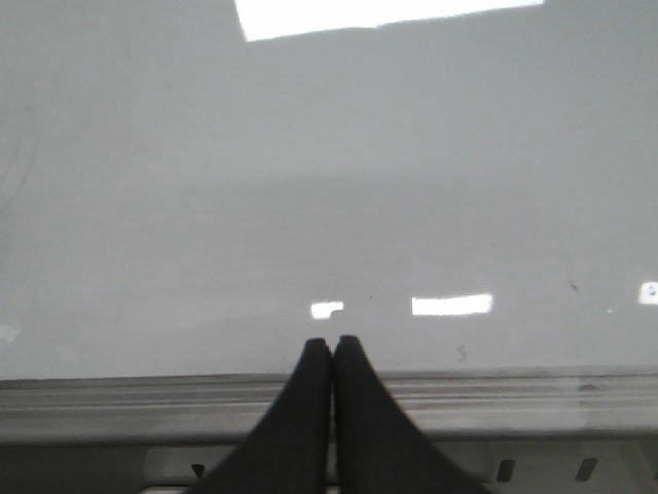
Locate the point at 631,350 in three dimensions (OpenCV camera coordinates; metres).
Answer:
(0.126, 0.048, 0.214)

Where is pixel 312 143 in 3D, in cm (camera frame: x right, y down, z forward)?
(-0.9, -4.0, 21.7)

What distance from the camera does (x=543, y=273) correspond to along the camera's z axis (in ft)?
0.699

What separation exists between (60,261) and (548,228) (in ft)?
0.690

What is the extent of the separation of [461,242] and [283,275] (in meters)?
0.078

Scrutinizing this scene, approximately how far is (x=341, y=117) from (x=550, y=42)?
0.299ft

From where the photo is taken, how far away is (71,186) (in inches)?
8.71

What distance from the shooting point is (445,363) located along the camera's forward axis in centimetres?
21.7

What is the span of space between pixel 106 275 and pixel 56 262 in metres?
0.023

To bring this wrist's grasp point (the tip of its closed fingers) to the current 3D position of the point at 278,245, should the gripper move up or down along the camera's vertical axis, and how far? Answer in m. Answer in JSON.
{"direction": "up", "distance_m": 0.028}

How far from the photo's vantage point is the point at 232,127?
0.714ft

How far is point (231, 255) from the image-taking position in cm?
22.1

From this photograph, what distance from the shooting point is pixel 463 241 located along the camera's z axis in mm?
215

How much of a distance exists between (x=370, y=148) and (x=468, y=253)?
6.1 cm

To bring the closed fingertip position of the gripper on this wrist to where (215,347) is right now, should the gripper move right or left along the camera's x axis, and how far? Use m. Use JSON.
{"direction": "left", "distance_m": 0.053}

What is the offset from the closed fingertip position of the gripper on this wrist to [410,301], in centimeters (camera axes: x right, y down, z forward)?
(3.3, -0.4, 10.1)

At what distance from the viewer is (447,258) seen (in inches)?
8.51

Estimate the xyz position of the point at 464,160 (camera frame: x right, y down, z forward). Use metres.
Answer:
(0.056, -0.032, 0.214)

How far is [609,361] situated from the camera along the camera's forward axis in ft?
0.701

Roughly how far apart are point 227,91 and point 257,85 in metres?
0.013

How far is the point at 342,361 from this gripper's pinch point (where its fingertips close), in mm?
18

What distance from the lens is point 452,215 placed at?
0.215 meters
